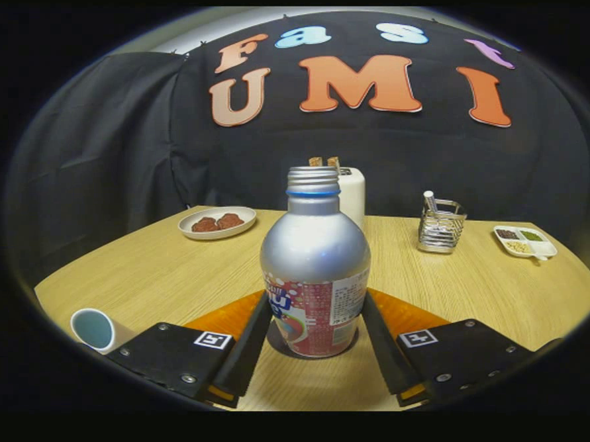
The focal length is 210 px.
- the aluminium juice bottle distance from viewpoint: 0.102 m
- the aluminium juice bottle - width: 0.061 m
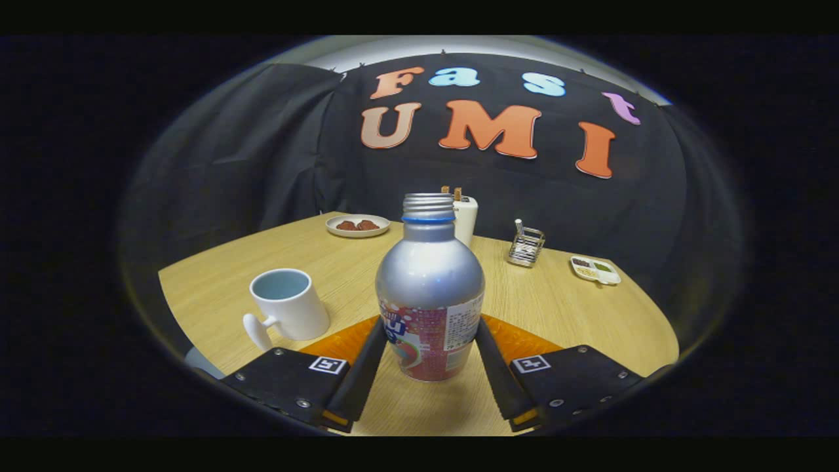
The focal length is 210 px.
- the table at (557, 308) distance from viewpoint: 0.324 m
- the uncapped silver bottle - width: 0.061 m
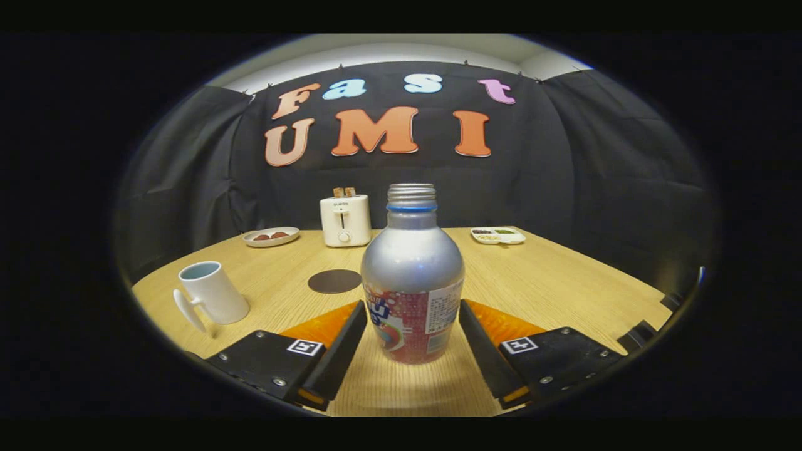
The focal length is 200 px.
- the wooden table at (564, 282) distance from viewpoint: 0.281 m
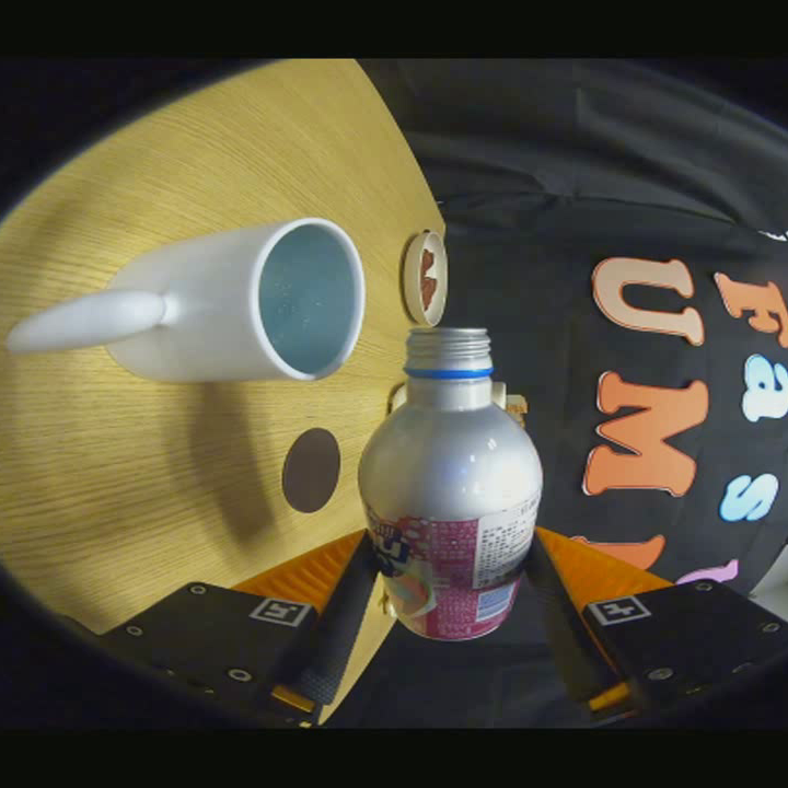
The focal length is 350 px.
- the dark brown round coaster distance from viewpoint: 0.322 m
